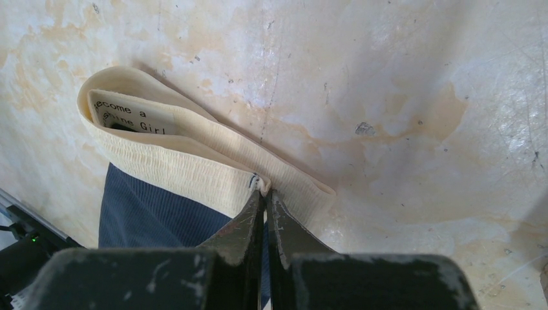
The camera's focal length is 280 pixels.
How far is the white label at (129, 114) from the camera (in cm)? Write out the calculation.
Actual size ~ 4.6 cm
Edges: (90, 105), (173, 124)
Size in pixels = sqrt((173 - 90)**2 + (124 - 105)**2) = 85 px
Depth = focal length * actual size / size in pixels = 280 * 4.6 / 85 = 15.2 cm
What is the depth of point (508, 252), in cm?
10.8
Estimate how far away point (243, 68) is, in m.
0.131
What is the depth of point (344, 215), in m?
0.138
